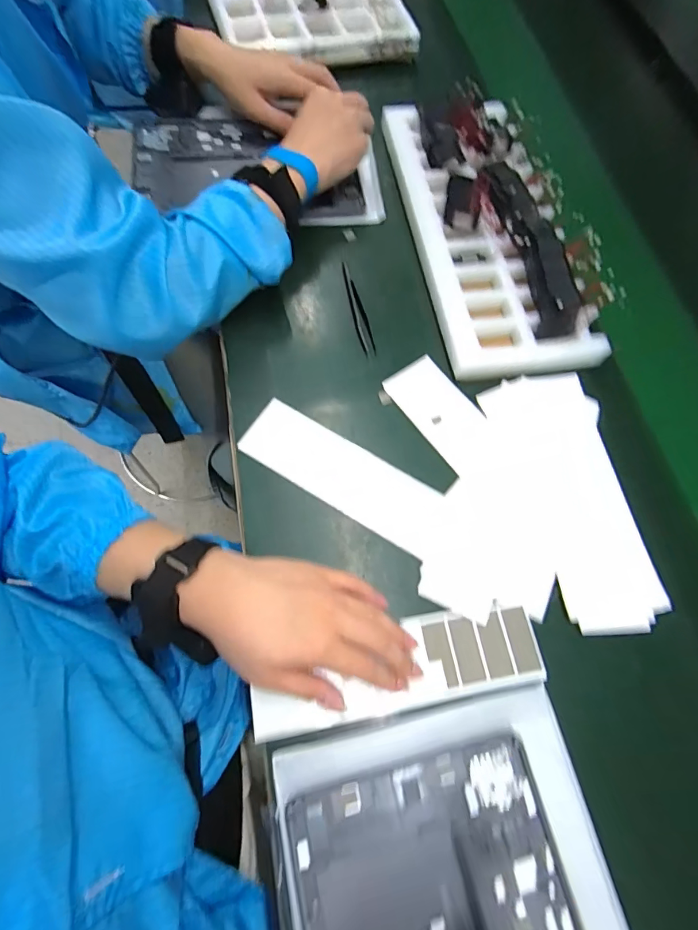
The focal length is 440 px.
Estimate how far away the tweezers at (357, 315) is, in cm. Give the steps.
Edge pixels: (342, 262), (371, 356)
Real size across the line of sight ≈ 10.0 cm
Apparent size = √((371 − 342)² + (356 − 262)²) = 98 px
Distance from the camera = focal length × real size ÷ apparent size = 440 × 10.0 ÷ 98 = 44.9 cm
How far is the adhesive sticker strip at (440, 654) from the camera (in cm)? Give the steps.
Edge pixels: (251, 702), (535, 635)
Real size across the line of sight ≈ 21.9 cm
Apparent size = √((535 − 251)² + (702 − 635)²) = 292 px
Distance from the camera = focal length × real size ÷ apparent size = 440 × 21.9 ÷ 292 = 33.0 cm
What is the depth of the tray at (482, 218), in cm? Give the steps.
Edge pixels: (461, 92), (546, 374)
Real size across the line of sight ≈ 31.9 cm
Apparent size = √((546 − 461)² + (374 − 92)²) = 295 px
Distance from the camera = focal length × real size ÷ apparent size = 440 × 31.9 ÷ 295 = 47.6 cm
